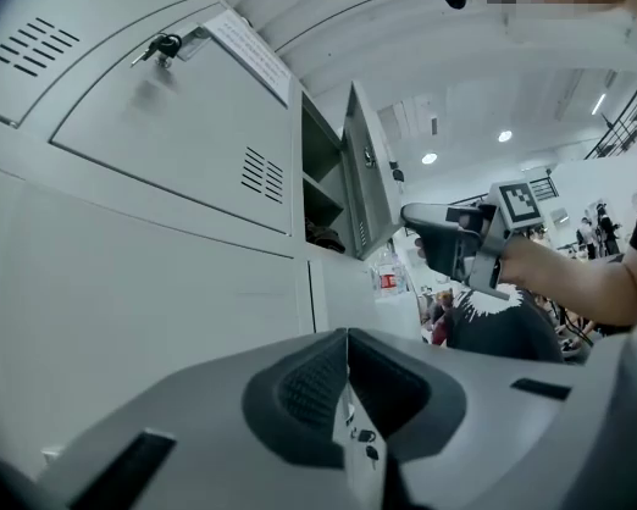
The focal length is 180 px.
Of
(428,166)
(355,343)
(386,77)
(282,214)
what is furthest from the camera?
(428,166)

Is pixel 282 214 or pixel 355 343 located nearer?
pixel 355 343

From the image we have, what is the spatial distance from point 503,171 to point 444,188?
84.70 inches

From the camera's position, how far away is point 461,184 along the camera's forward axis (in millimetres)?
4601

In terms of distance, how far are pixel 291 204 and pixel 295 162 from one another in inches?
3.51

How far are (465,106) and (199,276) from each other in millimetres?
5819

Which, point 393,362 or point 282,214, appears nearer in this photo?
point 393,362

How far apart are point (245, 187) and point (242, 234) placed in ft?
0.192

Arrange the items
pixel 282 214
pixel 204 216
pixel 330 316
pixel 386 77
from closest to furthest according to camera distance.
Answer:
pixel 204 216, pixel 282 214, pixel 330 316, pixel 386 77

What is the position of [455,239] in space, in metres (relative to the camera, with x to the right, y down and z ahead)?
(0.202, -0.020, 0.228)

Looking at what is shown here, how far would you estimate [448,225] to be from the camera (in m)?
0.200

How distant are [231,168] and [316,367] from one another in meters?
0.204

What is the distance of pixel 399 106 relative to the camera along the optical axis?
3256mm

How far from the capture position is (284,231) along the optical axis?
0.243 metres

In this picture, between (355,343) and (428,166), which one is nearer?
(355,343)

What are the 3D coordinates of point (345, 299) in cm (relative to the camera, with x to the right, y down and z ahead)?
(5.0, 8.4, 34.1)

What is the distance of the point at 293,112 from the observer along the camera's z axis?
32.2cm

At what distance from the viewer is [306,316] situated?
241 mm

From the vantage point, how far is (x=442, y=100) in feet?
9.413

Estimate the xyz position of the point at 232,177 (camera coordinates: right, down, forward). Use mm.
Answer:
(-96, -82, 185)

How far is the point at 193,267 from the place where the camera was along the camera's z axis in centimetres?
13.7

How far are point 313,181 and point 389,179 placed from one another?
233 millimetres

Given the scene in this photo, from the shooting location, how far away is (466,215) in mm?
188
